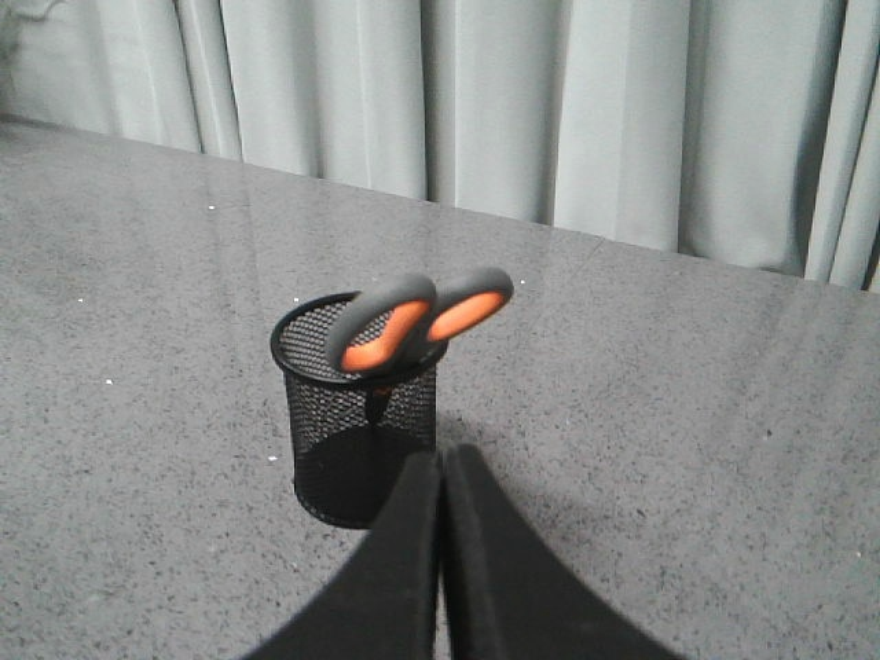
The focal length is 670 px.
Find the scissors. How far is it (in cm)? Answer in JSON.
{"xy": [429, 315], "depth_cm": 26.7}
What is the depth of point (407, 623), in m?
0.07
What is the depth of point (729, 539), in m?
0.35
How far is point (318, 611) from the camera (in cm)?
6.9
